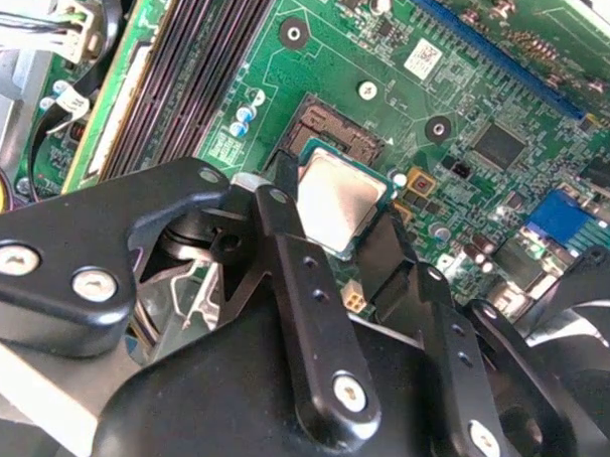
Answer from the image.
distance from camera to the motherboard at <387, 56>? Answer in inches. Number only.
Answer:
6.5
Estimate how far the cpu at <341, 195> lies from the motherboard at <387, 56> in the physical scene. Answer in inches. Number only.
Answer:
2.6
I'd like to know how much farther the cpu at <341, 195> is than the spot at pixel <265, 398> from where the camera is. Answer in inches. Number only.
Answer:
3.4
